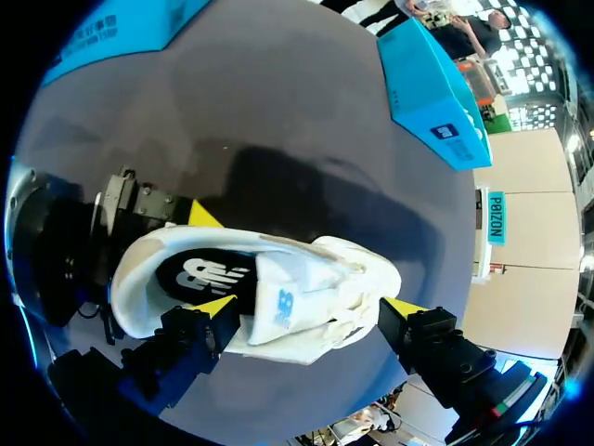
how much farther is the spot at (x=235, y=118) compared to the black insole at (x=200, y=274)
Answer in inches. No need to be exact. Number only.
2
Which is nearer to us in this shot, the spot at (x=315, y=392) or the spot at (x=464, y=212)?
spot at (x=315, y=392)
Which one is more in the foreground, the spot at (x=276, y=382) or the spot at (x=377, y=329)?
spot at (x=276, y=382)
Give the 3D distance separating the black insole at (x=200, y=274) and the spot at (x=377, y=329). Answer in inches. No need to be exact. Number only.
12
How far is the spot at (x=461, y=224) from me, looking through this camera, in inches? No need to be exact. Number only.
20
